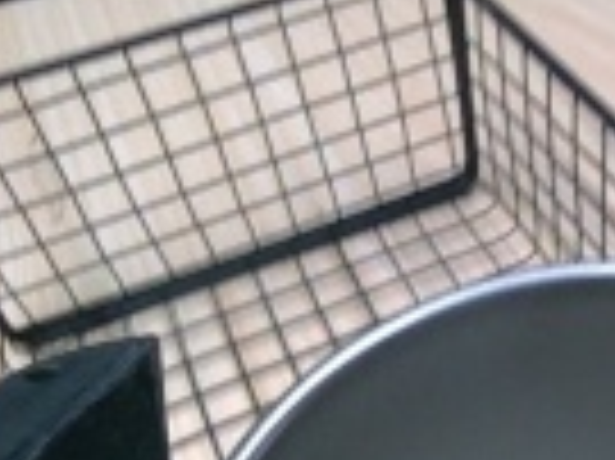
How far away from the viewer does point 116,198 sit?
0.351 metres

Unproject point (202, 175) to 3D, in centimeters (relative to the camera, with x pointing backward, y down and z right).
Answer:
(-35.0, -1.8, -3.3)

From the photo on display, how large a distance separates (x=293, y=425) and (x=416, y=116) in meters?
0.257

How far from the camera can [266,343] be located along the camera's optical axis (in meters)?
0.281

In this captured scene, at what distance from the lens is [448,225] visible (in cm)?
30.1

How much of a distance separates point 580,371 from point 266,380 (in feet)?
0.524

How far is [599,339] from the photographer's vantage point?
11.6cm

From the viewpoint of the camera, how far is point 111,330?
0.299 m

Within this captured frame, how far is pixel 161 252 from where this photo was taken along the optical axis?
0.320m

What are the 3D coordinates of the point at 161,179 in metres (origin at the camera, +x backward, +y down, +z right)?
(-0.353, -0.016, -0.046)

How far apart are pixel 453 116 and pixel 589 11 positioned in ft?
0.288

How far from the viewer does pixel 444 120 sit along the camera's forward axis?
349 millimetres

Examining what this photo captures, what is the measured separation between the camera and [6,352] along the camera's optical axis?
302 mm

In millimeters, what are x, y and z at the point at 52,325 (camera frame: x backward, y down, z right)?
(-300, 28, -69)

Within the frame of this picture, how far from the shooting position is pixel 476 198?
1.023ft

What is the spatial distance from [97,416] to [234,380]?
19.2 centimetres

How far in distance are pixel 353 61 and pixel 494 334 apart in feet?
0.929
